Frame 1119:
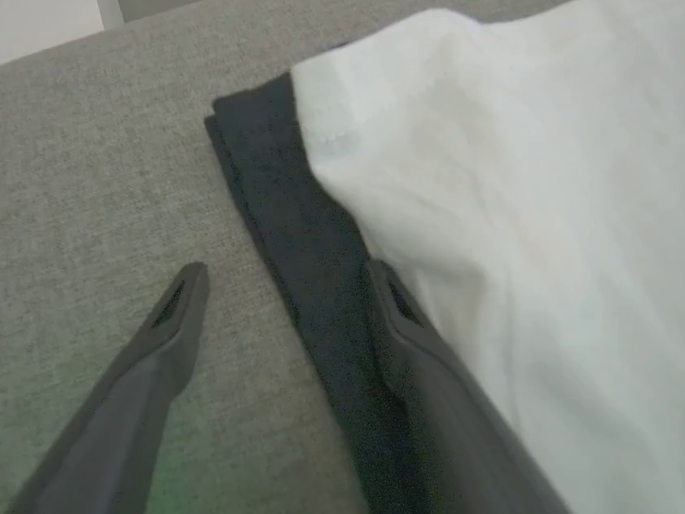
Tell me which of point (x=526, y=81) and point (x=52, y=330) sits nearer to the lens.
point (x=52, y=330)
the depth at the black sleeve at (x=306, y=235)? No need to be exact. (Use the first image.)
101 mm
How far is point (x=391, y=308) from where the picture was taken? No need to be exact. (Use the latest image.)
89 mm
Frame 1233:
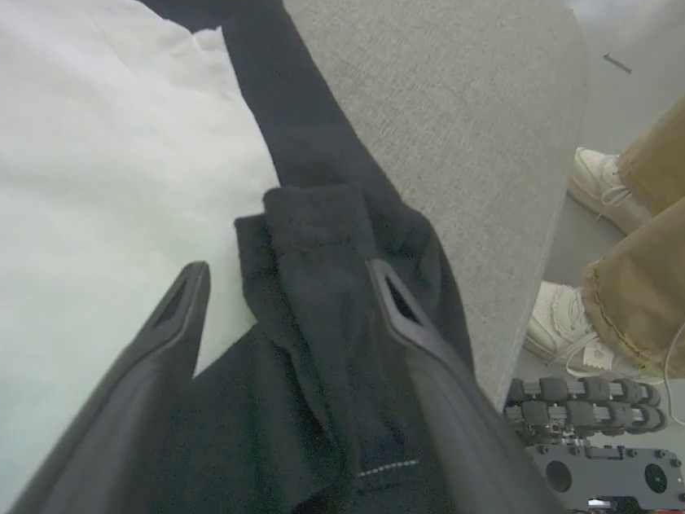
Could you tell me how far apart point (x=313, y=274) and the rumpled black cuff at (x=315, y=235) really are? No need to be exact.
16 mm
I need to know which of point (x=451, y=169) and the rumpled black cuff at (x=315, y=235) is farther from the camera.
point (x=451, y=169)
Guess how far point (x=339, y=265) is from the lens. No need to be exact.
150 mm
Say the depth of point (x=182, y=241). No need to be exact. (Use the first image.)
92 mm
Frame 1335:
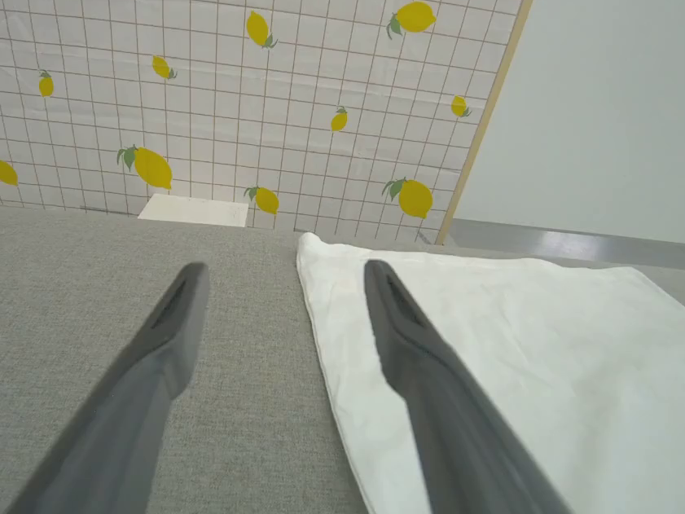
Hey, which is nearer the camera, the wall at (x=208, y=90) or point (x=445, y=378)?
point (x=445, y=378)
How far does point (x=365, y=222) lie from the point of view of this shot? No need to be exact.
971 mm
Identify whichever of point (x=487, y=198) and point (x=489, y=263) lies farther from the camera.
point (x=487, y=198)
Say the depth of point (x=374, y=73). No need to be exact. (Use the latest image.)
785 mm
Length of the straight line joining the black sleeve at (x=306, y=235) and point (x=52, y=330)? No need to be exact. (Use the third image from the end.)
65 mm
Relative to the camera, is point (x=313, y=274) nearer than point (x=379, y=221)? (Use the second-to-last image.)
yes
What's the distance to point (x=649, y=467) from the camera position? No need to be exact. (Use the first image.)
91 mm
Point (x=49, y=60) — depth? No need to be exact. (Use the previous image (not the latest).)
140 mm
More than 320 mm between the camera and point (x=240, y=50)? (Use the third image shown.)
yes
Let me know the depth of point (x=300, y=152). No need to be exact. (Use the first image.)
106 mm
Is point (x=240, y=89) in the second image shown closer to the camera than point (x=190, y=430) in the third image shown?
yes
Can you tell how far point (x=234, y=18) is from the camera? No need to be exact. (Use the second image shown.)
185 mm
